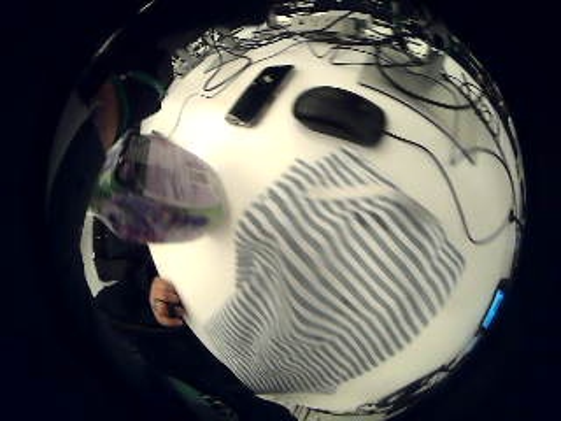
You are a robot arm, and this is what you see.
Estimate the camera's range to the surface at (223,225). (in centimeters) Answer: About 15.5 cm.
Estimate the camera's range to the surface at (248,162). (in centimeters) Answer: About 16.0 cm.
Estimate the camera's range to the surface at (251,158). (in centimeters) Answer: About 15.9 cm.
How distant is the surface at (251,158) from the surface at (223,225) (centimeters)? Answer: About 9.1 cm.
